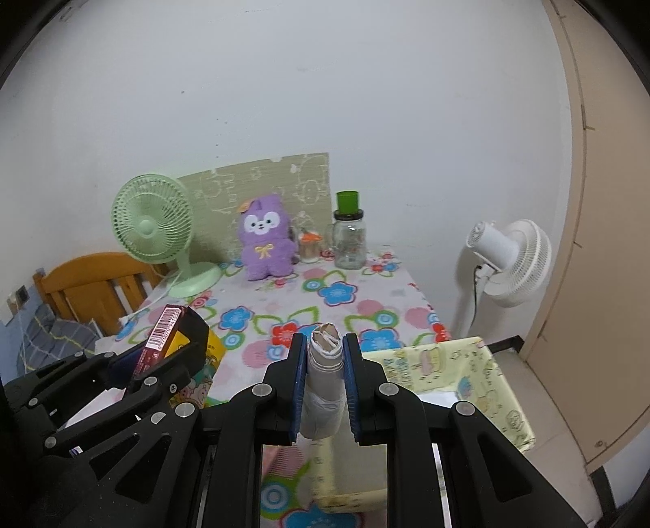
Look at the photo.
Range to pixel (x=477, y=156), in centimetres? ~62.1 cm
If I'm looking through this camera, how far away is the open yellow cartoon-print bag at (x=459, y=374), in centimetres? ~27.0 cm
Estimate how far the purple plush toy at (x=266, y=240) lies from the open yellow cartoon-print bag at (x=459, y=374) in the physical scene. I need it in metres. ~0.501 m
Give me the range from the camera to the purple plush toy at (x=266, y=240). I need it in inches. ~23.5 in
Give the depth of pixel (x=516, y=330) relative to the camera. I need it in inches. ~41.1 in
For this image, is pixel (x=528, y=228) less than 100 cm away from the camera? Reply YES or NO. YES
